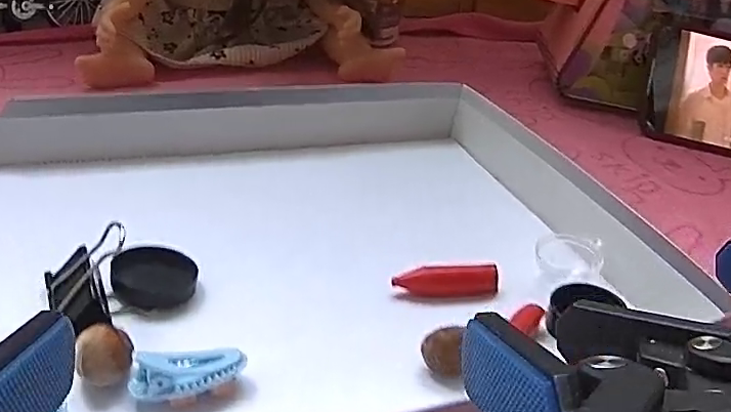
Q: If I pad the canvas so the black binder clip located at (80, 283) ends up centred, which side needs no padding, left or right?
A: right
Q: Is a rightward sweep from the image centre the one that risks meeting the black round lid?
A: no
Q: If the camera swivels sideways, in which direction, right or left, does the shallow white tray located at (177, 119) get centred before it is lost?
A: left
